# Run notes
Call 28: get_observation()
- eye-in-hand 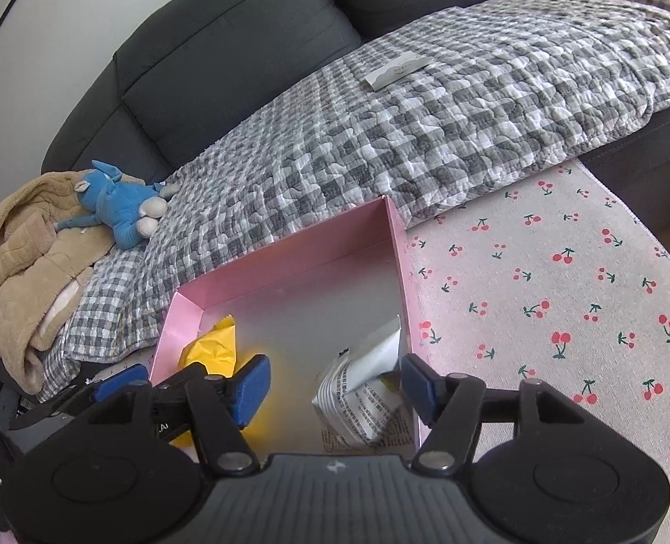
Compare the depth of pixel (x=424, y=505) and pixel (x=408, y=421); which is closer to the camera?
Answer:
pixel (x=424, y=505)
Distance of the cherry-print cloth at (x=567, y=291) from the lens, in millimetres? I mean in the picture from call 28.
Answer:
186 millimetres
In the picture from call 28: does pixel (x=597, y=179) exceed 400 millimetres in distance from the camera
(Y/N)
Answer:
N
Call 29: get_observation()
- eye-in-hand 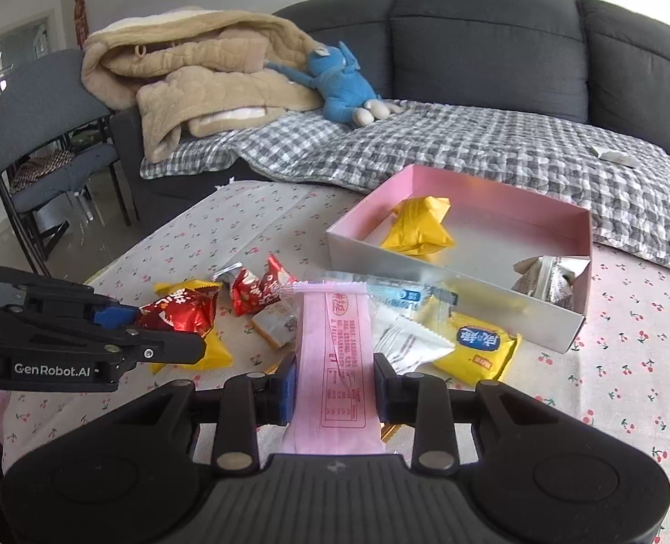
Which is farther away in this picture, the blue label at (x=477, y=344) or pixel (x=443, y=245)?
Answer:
pixel (x=443, y=245)
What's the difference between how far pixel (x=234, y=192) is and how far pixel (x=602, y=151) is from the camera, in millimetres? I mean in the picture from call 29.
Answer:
182 millimetres
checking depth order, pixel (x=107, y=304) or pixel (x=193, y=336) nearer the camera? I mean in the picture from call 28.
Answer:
pixel (x=193, y=336)
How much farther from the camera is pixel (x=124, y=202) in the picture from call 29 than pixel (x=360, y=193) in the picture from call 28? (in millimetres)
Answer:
1035 millimetres
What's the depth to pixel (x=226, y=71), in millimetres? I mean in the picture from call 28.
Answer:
652 millimetres
